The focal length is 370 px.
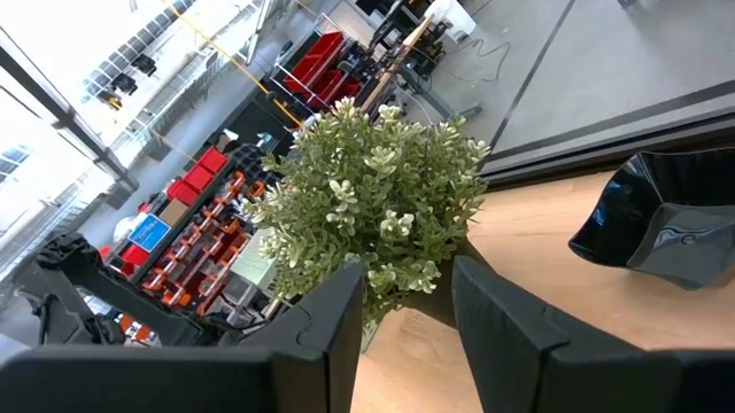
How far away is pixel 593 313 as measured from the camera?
0.827 feet

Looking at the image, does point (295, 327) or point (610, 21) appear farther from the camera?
point (610, 21)

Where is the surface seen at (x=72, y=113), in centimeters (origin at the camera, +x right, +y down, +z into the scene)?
(-191.9, -61.9, 239.0)

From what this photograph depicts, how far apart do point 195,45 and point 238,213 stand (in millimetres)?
2292

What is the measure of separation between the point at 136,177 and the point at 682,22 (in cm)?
417.2

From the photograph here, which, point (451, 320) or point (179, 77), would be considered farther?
point (179, 77)

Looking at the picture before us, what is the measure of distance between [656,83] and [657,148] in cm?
172.0

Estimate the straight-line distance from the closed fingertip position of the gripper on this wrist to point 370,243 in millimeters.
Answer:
160

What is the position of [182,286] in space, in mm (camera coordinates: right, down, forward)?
(-1080, 453, 2145)

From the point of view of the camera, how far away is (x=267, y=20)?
393.3 cm

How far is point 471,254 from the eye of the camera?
297mm

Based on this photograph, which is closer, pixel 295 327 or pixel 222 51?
pixel 295 327

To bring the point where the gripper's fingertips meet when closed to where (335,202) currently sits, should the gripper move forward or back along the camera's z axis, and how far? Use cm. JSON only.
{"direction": "forward", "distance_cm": 15.2}

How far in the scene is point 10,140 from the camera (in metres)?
2.697

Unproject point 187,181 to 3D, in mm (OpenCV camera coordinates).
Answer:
(-1030, -151, 2114)

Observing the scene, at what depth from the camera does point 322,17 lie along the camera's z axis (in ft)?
13.265

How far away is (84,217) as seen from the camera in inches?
136.69

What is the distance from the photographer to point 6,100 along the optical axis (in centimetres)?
244.8

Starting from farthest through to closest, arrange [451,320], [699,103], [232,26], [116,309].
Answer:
[232,26]
[699,103]
[116,309]
[451,320]

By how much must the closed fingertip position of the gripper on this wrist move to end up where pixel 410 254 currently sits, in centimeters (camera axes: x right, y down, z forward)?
(2.0, 1.5, 16.0)

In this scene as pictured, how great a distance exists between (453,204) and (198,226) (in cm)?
214.0

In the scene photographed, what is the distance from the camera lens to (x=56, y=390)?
3.6 centimetres

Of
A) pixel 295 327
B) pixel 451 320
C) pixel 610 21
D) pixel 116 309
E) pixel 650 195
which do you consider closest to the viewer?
pixel 295 327

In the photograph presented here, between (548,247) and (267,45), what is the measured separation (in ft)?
13.831

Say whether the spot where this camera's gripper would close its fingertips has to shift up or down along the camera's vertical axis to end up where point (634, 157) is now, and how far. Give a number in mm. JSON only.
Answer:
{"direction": "up", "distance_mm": 53}

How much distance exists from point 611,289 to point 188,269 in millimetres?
2262

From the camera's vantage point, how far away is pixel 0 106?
97.09 inches
